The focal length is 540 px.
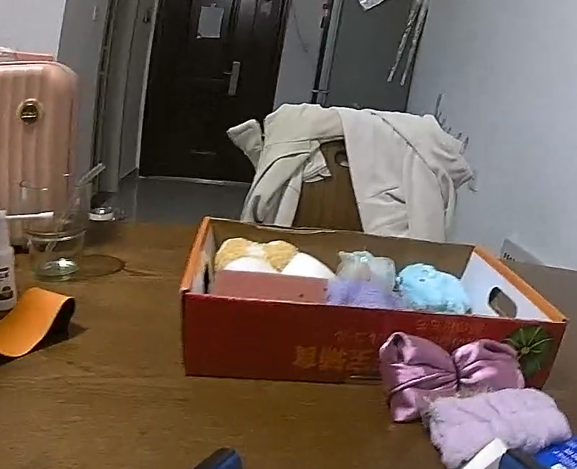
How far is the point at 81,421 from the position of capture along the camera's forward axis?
339mm

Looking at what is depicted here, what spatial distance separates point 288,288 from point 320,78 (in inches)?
113.38

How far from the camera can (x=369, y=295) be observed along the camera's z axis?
0.47 metres

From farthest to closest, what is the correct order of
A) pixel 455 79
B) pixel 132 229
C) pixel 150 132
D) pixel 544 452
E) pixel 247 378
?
pixel 150 132, pixel 455 79, pixel 132 229, pixel 247 378, pixel 544 452

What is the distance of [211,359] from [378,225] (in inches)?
37.34

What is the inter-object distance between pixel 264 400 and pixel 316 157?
988 millimetres

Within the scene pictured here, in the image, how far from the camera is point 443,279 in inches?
23.23

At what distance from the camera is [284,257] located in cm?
56.7

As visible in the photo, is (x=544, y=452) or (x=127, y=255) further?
(x=127, y=255)

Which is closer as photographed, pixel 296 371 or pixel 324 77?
pixel 296 371

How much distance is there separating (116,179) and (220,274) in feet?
13.63

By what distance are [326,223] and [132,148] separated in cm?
376.5

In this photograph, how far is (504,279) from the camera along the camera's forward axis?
54.4cm

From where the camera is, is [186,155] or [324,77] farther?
[186,155]

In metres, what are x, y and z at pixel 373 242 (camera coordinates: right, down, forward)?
(0.098, 0.008, 0.620)

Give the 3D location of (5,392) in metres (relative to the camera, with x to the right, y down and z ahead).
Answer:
(-0.219, 0.108, 0.355)

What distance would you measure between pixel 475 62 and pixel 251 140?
1.34 metres

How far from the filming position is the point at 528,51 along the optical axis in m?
1.71

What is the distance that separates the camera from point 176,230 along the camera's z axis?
0.80 metres

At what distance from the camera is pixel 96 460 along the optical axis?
0.30 metres

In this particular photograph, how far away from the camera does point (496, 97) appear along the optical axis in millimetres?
1958

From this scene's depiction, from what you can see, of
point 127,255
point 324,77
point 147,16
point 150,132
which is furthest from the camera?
point 150,132

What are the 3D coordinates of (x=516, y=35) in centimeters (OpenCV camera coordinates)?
(81.5, -78.2, 180.3)
